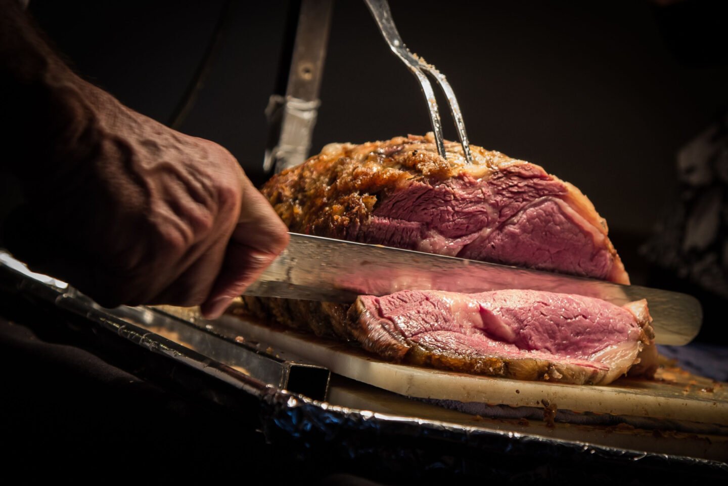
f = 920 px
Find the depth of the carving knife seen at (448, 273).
22.7 in
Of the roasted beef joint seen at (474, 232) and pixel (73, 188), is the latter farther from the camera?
no
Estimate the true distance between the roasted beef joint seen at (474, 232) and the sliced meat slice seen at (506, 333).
3.0 in
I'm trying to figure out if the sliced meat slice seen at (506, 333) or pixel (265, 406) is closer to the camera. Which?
pixel (265, 406)
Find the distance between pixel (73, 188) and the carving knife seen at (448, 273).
9.9 in
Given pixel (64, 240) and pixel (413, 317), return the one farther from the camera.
pixel (413, 317)
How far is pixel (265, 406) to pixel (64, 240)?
4.8 in
